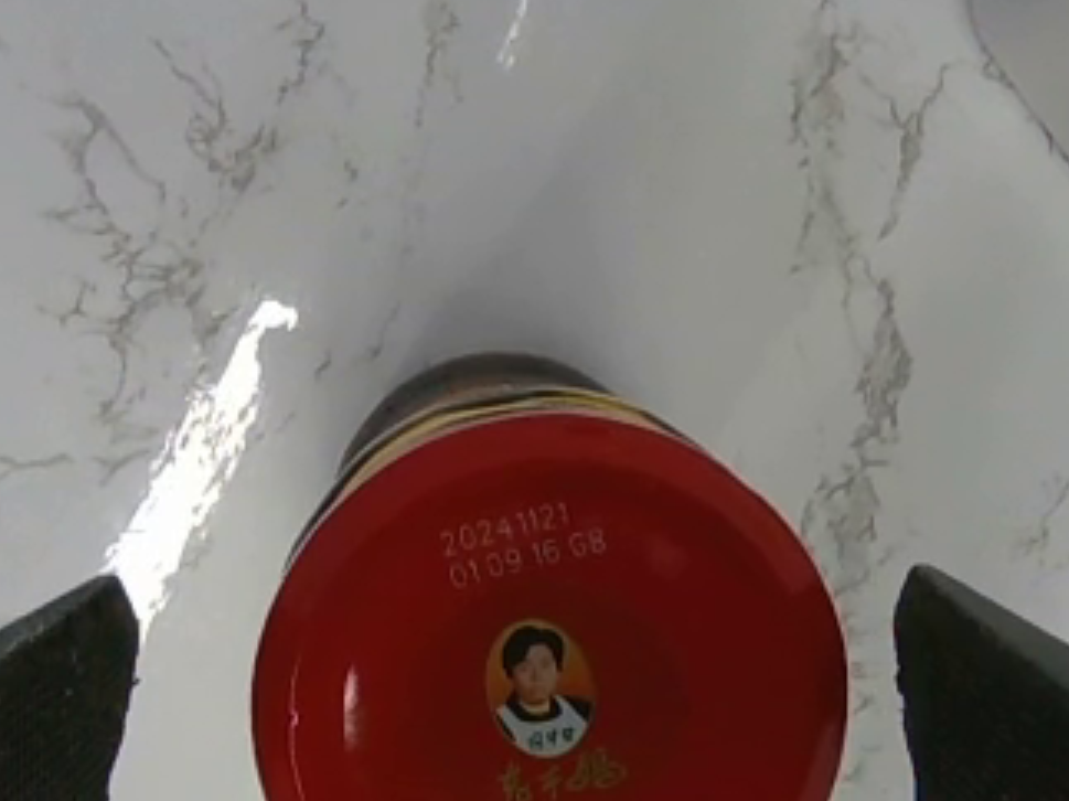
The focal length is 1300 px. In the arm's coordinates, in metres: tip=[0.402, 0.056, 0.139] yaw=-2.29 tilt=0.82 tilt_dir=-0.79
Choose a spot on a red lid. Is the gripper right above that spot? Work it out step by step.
Red lid: at (551, 683)
Spot straight below the gripper: (506, 603)
Offset right in the image ≈ 0.004 m
Offset up in the image ≈ -0.007 m
Image right, in the arm's axes = (cos(yaw), sin(yaw)) = (cos(-2.29), sin(-2.29)) = (-0.659, -0.752)
Image up, in the arm's axes = (-sin(yaw), cos(yaw)) = (0.752, -0.659)
Move = offset right · image right + offset up · image up = 0.004 · (-0.659, -0.752) + (-0.007) · (0.752, -0.659) = (-0.008, 0.002) m
Goal = tip + move = (0.402, 0.056) + (-0.008, 0.002) = (0.394, 0.058) m
Length of the move = √((-0.008)² + 0.002²) = 0.008 m
Lined up (within 0.02 m)? 0.008 < 0.02, so yes
